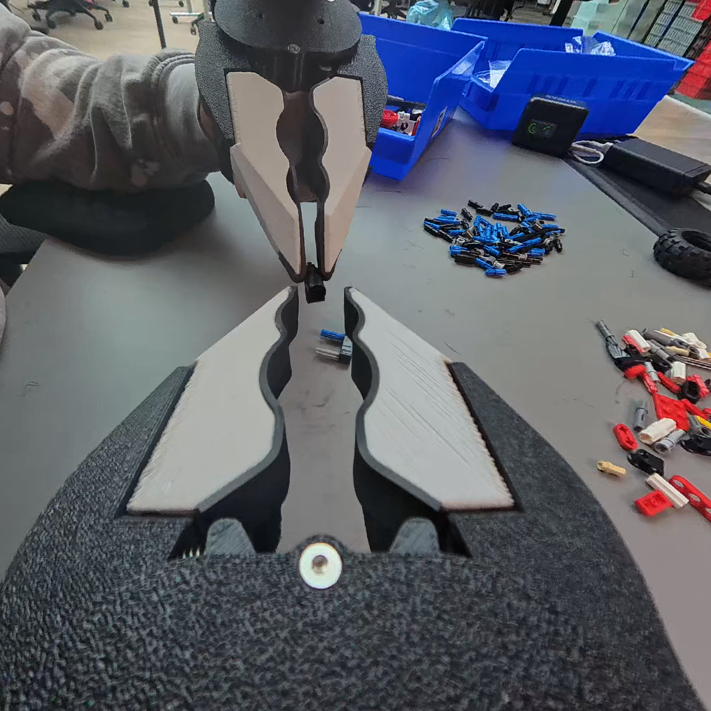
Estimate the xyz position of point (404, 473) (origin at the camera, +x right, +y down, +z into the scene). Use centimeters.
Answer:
(0.9, 2.1, 7.1)

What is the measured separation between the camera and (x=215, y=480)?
0.220 feet

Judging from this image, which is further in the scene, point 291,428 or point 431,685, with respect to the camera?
point 291,428

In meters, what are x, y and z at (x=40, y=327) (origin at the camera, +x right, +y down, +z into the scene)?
(-0.201, -0.018, 0.218)

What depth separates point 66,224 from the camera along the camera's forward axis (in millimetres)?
262

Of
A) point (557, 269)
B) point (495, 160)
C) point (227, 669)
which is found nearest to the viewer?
point (227, 669)

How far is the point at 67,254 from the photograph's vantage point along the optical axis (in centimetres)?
26.2

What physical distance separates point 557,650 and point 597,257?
39.4cm

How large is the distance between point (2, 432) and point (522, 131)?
632 mm

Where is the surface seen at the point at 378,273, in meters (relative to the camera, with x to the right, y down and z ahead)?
(0.017, -0.068, 0.300)

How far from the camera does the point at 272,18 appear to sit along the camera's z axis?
0.535 ft

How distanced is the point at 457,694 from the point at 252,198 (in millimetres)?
161

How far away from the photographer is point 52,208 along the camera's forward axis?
268 millimetres

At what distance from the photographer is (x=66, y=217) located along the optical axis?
26.4cm

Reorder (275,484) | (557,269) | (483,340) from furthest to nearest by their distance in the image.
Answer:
(557,269)
(483,340)
(275,484)

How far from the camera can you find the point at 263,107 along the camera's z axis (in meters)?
0.155

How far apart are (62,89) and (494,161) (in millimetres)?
467

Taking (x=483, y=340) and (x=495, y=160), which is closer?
(x=483, y=340)

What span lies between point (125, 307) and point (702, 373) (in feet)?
1.325

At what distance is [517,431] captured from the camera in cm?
8.2

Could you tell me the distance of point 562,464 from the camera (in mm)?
76
